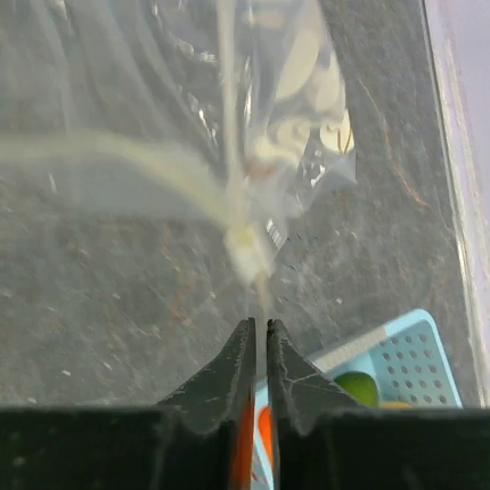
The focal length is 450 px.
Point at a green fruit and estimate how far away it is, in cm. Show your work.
Pixel: (359, 384)
Edge pixels: (344, 374), (378, 398)
Span in pixels = sqrt((378 - 344)**2 + (398 - 374)**2) = 42 px
Actual span ~ 3.5 cm
Distance from the camera = focal length * actual span / span in pixels = 450 * 3.5 / 42 = 37.5 cm
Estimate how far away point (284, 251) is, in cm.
42.5
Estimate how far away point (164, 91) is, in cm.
39.0
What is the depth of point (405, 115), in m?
0.580
